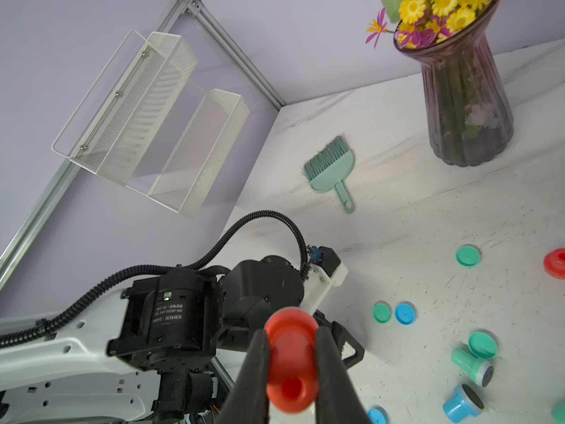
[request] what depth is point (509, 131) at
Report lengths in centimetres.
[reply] 31.2 cm.
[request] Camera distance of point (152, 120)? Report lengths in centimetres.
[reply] 51.6 cm.
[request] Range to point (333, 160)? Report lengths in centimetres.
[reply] 54.9 cm.
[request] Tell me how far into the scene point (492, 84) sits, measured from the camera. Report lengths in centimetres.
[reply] 26.9 cm.
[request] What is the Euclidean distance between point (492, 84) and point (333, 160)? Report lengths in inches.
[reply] 12.2 in.
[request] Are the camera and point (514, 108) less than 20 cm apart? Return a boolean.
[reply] False
